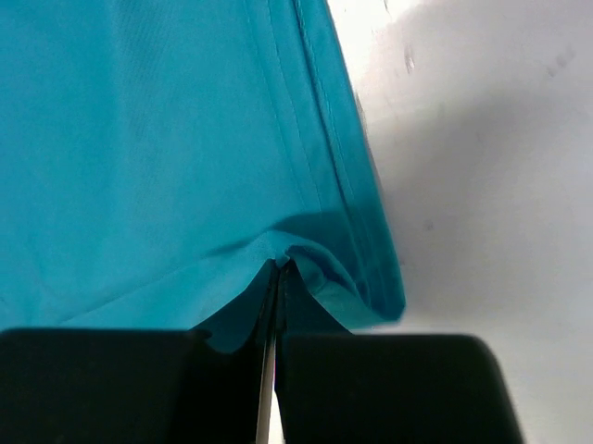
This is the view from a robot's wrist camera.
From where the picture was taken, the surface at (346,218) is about 6.4 inches away.
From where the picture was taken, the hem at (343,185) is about 6.1 inches away.
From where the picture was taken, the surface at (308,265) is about 6.6 inches away.
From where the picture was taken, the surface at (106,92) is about 6.4 inches away.
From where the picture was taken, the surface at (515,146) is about 5.1 inches away.
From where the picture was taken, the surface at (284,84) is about 5.5 inches away.
